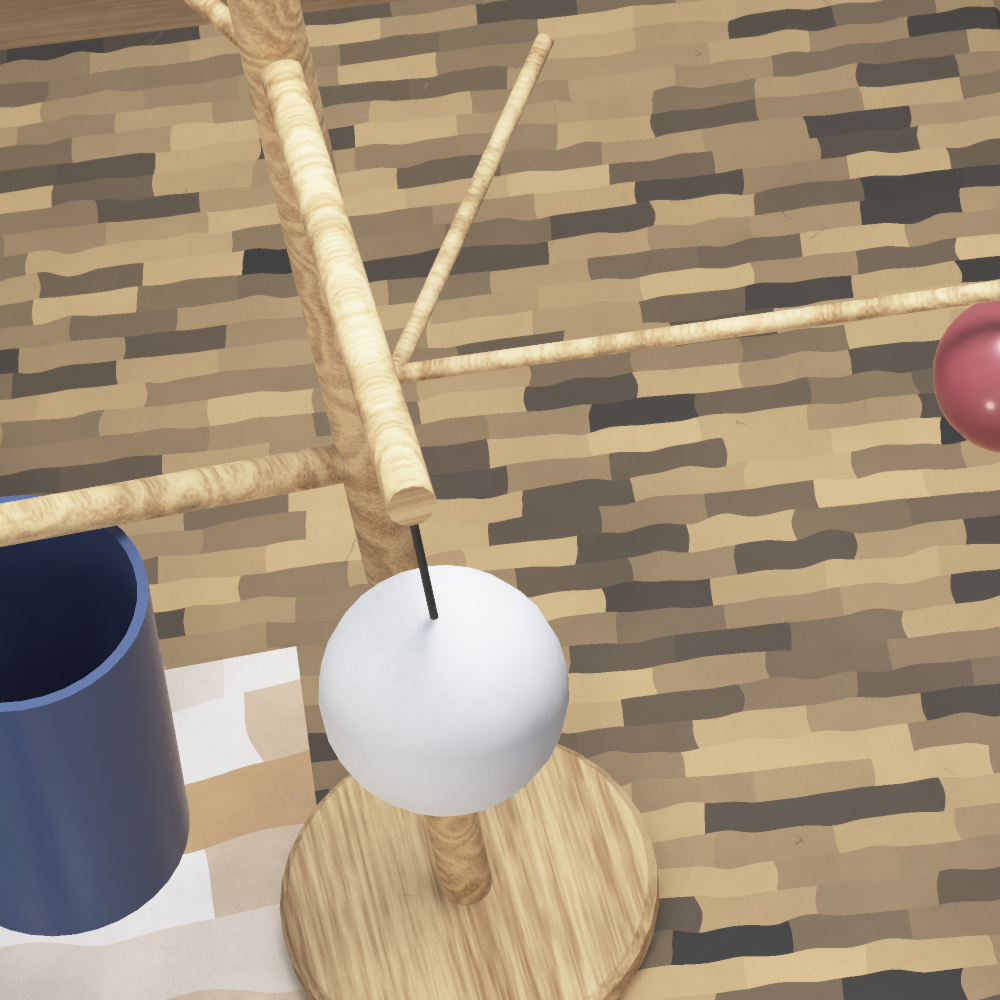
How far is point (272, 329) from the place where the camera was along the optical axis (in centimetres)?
135.2

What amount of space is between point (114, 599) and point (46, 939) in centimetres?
25.2

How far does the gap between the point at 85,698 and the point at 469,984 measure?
10.61 inches

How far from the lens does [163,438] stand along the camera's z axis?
4.347ft

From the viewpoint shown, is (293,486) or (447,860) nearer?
(293,486)

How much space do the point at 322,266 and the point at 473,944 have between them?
41.7cm

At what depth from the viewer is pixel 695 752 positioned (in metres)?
1.212

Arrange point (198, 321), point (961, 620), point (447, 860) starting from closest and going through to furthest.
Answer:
point (447, 860)
point (961, 620)
point (198, 321)

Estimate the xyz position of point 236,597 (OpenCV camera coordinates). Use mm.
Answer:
(-96, 35, 1275)

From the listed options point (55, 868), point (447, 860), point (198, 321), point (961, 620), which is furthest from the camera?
point (198, 321)

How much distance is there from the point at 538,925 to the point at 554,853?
28 millimetres

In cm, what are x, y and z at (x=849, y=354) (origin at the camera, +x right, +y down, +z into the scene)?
(13.0, -5.4, 131.2)

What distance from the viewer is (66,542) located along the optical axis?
969mm

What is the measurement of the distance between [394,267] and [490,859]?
0.284m

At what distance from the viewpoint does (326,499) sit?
51.11 inches

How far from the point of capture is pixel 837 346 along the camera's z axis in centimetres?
131.5

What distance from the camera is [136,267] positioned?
4.528 feet

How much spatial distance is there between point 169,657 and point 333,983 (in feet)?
0.529

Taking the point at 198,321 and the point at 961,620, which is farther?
the point at 198,321

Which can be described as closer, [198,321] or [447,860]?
[447,860]

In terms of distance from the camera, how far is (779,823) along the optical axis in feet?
3.905

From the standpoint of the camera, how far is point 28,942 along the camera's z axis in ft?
3.919

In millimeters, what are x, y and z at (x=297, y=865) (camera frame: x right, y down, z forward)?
(-68, 123, 1185)
